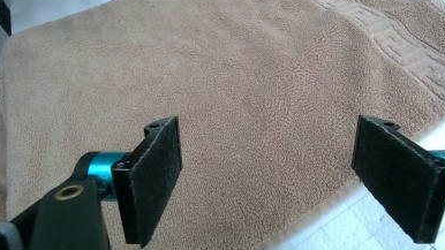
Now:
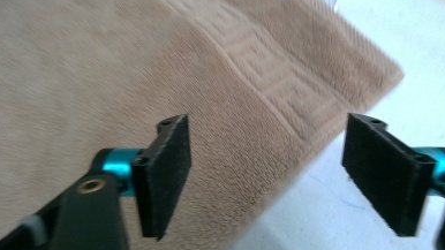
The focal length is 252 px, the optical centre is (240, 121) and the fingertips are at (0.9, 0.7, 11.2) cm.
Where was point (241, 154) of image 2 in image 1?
[393, 104]
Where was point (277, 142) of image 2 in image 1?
[423, 99]
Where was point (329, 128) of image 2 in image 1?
out of view
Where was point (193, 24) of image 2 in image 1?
[342, 16]
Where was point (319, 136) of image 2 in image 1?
out of view
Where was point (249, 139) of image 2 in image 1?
[401, 95]
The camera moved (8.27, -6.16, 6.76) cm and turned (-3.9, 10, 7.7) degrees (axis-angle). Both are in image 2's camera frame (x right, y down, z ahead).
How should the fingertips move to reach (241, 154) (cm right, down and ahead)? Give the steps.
Same point in image 1: (393, 104)
Lens distortion: small
With the camera's turn undone = (393, 104) rotated by (3.9, -10, -7.7) degrees = (335, 73)
Shift in x = 335 - 241 = 94 px
Pixels from centre = 335 - 240 = 95 px
Depth = (focal length * move right - pixels from centre * move ahead) / shift = (252 * 8.27 - 95 * 6.76) / 94 = (2084.04 - 642.2) / 94 = 1441.84 / 94 = 15.3 cm
Right of the camera = (x - centre x) * depth / focal length = (241 - 240) * 15.3 / 252 = 0.1 cm
Down from the camera = (y - centre y) * depth / focal length = (154 - 121) * 15.3 / 252 = 2.0 cm
From the fingertips = (right, down, depth) - fingertips = (0.1, 2.0, 15.3) - (0.9, 0.7, 11.2) = (-0.8, 1.3, 4.1) cm
Would the fingertips close on that exact spot? no
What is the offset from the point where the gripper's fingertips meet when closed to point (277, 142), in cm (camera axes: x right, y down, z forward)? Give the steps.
Same point in image 1: (423, 99)
Lens distortion: small
With the camera's turn undone = (423, 99) rotated by (3.9, -10, -7.7) degrees = (359, 65)
Shift in x = 359 - 277 = 82 px
Pixels from centre = 359 - 240 = 119 px
Depth = (focal length * move right - pixels from centre * move ahead) / shift = (252 * 8.27 - 119 * 6.76) / 82 = (2084.04 - 804.44) / 82 = 1279.6 / 82 = 15.6 cm
Right of the camera = (x - centre x) * depth / focal length = (277 - 240) * 15.6 / 252 = 2.3 cm
Down from the camera = (y - centre y) * depth / focal length = (142 - 121) * 15.6 / 252 = 1.3 cm
From the fingertips = (right, down, depth) - fingertips = (2.3, 1.3, 15.6) - (0.9, 0.7, 11.2) = (1.4, 0.6, 4.4) cm
Would the fingertips close on that exact spot? no
